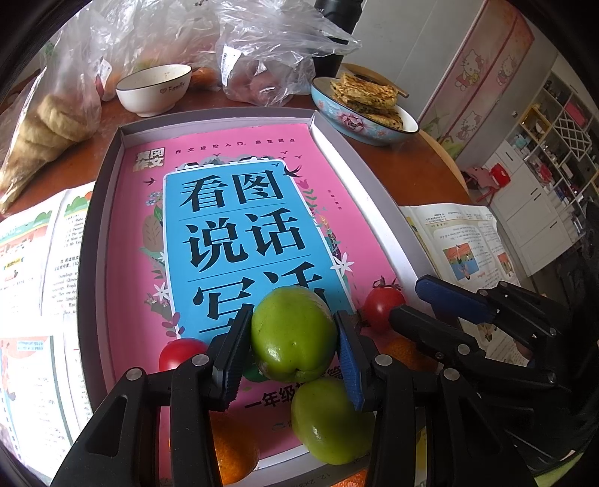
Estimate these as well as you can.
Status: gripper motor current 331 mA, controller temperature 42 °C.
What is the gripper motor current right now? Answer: The gripper motor current is 331 mA.
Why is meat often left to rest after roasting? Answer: So it keeps its juices
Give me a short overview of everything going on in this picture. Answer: A black gripper reaches over a shallow grey-rimmed tray holding a pink Chinese book and several round red, green and orange fruits. The tray sits on a reddish-brown table with open printed pages on both sides, and clear plastic bags and two bowls behind it. Further back there is a pink cartoon-decorated panel and a white cabinet with shelves.
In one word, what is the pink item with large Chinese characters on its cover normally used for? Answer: Reading
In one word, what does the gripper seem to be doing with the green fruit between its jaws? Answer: Grasping
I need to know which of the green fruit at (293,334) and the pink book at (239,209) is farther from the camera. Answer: The pink book, it's more distant.
